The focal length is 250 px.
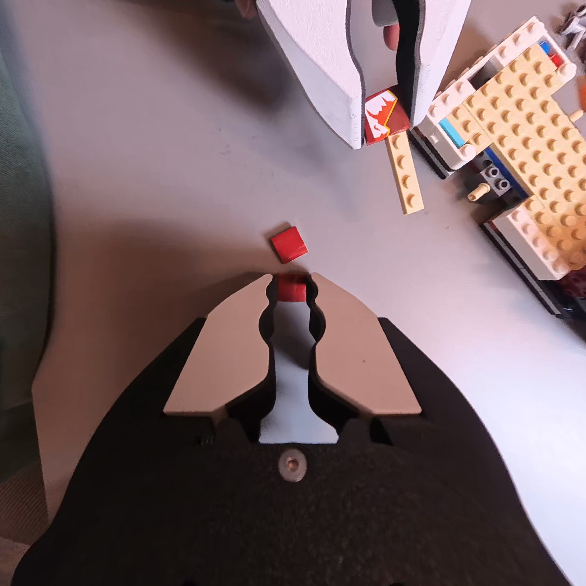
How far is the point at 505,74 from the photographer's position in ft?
0.377

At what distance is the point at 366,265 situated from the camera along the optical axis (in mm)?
145

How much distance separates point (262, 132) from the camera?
144 millimetres

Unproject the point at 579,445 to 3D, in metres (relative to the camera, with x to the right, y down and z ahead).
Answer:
(0.167, 0.089, 0.144)

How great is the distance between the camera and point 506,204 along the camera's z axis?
0.138 metres

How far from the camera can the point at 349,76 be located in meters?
0.084

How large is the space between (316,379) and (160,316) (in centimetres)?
12.3

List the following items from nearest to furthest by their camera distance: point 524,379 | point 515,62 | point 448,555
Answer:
point 448,555 → point 515,62 → point 524,379

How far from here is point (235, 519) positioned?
4.3 centimetres

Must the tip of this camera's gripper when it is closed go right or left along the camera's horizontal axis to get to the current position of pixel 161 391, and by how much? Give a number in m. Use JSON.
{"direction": "left", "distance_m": 0.036}

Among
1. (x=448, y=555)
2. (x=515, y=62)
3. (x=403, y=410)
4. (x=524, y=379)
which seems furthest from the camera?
(x=524, y=379)

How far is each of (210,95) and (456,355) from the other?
0.690 feet

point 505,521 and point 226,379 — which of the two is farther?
point 226,379

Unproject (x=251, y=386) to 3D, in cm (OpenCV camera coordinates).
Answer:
(-1.2, 2.6, 6.9)

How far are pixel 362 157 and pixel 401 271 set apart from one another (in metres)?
0.070

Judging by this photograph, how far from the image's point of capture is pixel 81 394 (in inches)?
6.32

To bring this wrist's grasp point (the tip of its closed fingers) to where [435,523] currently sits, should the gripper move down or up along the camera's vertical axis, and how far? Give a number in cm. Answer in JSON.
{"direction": "down", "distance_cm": 4.8}

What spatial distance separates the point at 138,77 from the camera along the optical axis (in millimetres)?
146

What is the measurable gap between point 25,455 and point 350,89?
0.291 meters

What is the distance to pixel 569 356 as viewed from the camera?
141mm

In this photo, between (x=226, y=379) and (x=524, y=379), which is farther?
(x=524, y=379)

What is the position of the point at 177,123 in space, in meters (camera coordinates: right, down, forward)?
(-0.069, -0.101, 0.147)

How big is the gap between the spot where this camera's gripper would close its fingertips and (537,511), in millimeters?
203

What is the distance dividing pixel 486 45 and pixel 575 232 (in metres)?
0.111

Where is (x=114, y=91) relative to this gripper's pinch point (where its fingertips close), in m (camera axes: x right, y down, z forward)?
(-0.107, -0.112, 0.003)

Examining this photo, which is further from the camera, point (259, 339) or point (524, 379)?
point (524, 379)

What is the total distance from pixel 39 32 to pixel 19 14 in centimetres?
1.6
